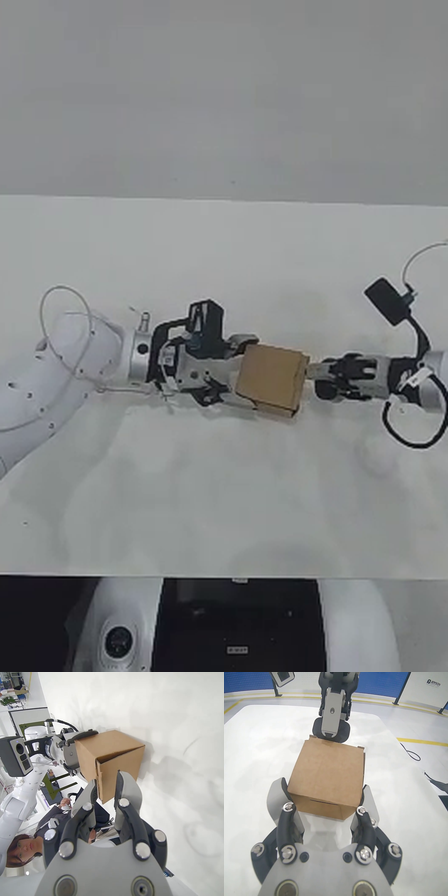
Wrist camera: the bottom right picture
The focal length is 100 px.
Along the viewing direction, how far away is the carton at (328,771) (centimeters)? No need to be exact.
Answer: 11 cm or so.
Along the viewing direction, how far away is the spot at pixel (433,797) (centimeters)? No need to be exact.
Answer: 24 cm or so.
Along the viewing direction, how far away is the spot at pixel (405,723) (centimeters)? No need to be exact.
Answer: 198 cm or so.
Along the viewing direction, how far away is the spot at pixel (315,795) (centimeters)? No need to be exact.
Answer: 10 cm or so.
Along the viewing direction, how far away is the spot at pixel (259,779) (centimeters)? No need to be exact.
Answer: 19 cm or so.
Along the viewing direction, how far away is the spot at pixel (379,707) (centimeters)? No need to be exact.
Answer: 236 cm or so.
